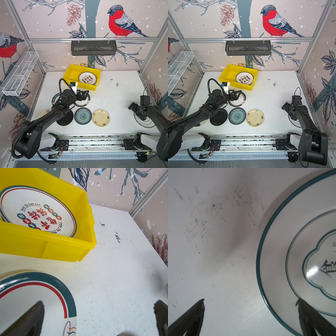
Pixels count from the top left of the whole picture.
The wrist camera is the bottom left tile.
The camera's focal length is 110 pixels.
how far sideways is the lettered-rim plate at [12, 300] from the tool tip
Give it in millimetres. Left: 157 millimetres.
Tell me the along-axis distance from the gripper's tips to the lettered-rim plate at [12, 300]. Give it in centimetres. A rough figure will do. About 8 centimetres.
